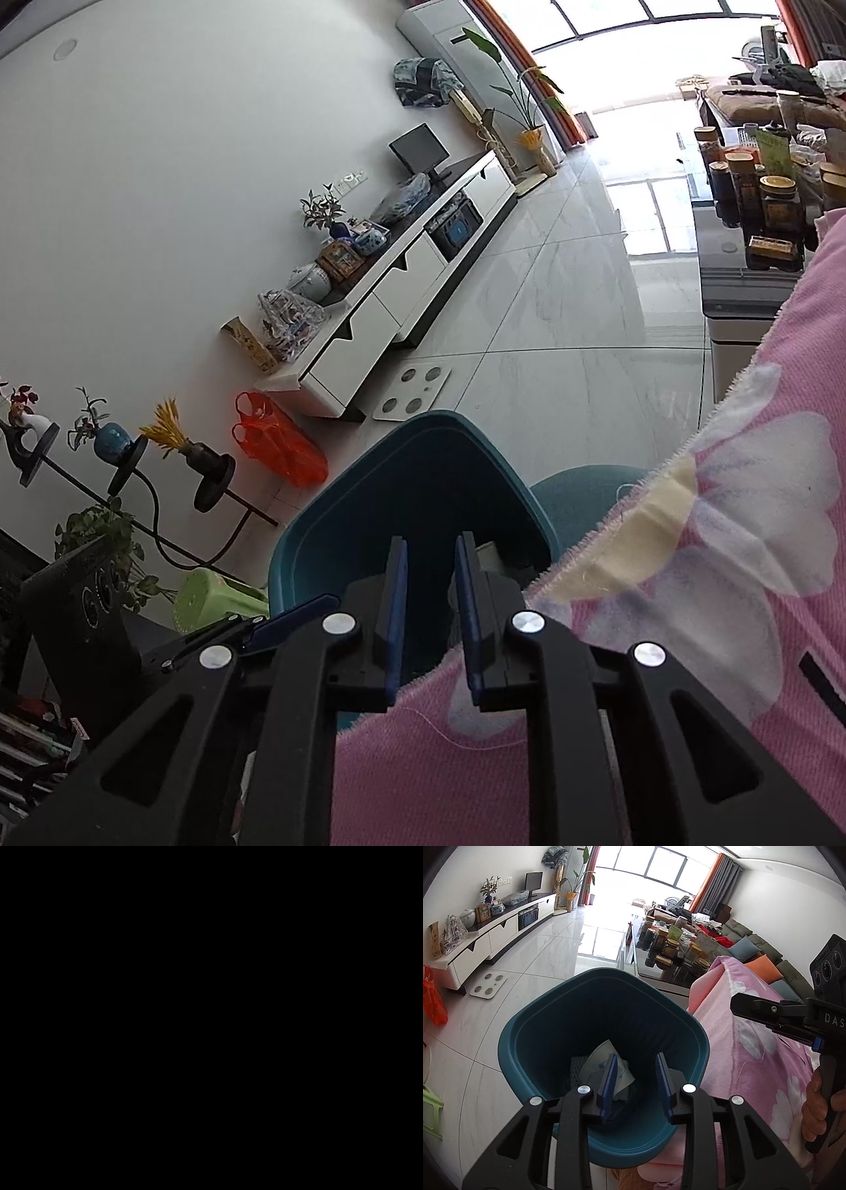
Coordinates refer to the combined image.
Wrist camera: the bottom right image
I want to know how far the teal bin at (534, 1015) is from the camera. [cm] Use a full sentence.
Looking through the camera, the teal bin at (534, 1015) is about 14.6 centimetres away.

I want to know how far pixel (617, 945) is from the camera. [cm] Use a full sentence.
Looking through the camera, pixel (617, 945) is about 176.9 centimetres away.

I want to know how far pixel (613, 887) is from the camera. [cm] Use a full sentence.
Looking through the camera, pixel (613, 887) is about 316.4 centimetres away.

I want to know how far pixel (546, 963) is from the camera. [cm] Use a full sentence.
Looking through the camera, pixel (546, 963) is about 117.9 centimetres away.

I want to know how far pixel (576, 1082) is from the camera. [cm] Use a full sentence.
Looking through the camera, pixel (576, 1082) is about 23.0 centimetres away.

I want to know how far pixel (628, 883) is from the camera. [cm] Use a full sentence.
Looking through the camera, pixel (628, 883) is about 316.7 centimetres away.

